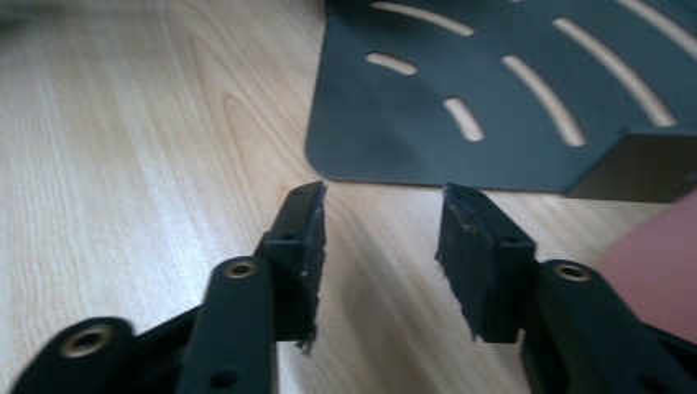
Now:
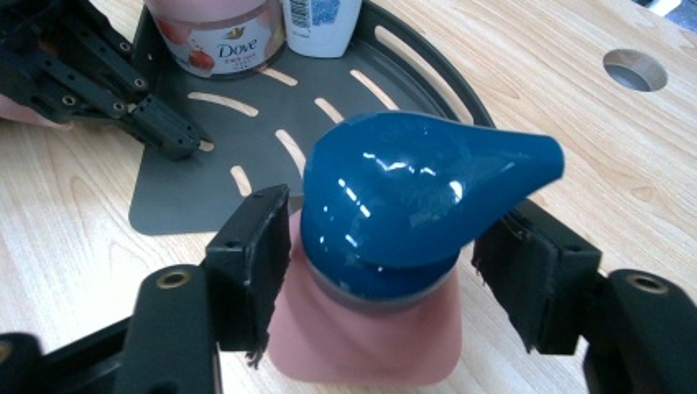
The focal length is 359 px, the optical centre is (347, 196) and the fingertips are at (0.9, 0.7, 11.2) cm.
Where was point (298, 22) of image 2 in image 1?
out of view
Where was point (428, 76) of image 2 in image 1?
out of view
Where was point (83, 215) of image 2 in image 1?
[240, 145]
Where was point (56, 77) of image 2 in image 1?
out of view
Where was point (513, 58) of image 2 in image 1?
out of view
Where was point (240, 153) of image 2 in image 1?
[458, 82]
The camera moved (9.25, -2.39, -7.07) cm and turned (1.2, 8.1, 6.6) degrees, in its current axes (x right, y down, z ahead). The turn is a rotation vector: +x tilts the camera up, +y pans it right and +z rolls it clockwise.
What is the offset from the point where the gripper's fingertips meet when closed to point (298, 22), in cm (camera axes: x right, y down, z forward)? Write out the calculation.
Match in image 1: out of view, so can't triangulate
Depth ≈ 25.7 cm
Right of the camera ≈ -3.6 cm
Down from the camera ≈ -12.6 cm
Offset = (right, down, depth) − fingertips = (-3.6, -12.6, 25.7) − (0.9, 0.7, 11.2) = (-4.5, -13.3, 14.5) cm
If I closed now, would that point be between the fingertips? no
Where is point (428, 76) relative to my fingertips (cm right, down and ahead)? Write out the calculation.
Match in image 1: out of view, so can't triangulate
Depth ≈ 27.1 cm
Right of the camera = (x − centre x) × depth / focal length = (428 − 347) × 27.1 / 359 = 6.1 cm
Down from the camera = (y − centre y) × depth / focal length = (76 − 196) × 27.1 / 359 = -9.1 cm
Offset = (right, down, depth) − fingertips = (6.1, -9.1, 27.1) − (0.9, 0.7, 11.2) = (5.2, -9.8, 15.9) cm
If I closed now, would that point be between the fingertips? no
